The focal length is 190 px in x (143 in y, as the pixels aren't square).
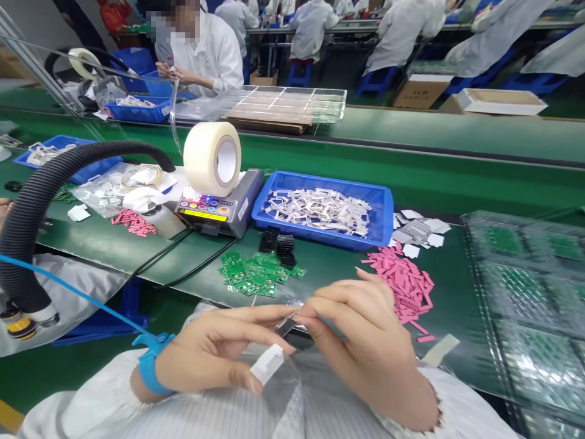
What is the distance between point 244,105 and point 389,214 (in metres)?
0.713

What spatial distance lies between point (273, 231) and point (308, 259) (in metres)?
0.113

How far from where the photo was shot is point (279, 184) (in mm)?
488

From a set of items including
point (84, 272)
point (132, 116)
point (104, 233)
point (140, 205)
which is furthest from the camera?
point (132, 116)

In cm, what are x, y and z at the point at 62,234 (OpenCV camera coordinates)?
(-54.9, 5.0, 32.7)

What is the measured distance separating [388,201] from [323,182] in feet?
0.435

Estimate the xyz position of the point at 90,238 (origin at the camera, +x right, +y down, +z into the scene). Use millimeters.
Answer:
(-466, 63, 338)

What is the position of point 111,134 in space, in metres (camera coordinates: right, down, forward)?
(-1.007, -0.650, 0.833)

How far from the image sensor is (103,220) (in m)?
0.369

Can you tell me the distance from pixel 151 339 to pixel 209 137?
29.4 centimetres

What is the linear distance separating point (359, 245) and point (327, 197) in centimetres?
14.9

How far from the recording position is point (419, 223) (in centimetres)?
48.5

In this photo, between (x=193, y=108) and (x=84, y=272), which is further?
(x=193, y=108)

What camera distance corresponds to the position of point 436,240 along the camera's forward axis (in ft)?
1.566

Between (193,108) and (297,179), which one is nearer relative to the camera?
(297,179)

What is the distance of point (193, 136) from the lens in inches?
7.96

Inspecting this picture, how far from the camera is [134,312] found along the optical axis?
740 millimetres

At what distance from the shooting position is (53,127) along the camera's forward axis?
47.33 inches

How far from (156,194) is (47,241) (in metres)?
0.366

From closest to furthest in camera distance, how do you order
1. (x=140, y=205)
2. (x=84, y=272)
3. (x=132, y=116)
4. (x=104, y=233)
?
(x=140, y=205) < (x=104, y=233) < (x=84, y=272) < (x=132, y=116)

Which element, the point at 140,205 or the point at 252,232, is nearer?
the point at 140,205

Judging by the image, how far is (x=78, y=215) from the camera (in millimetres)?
351

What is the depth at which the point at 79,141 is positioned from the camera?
439 mm
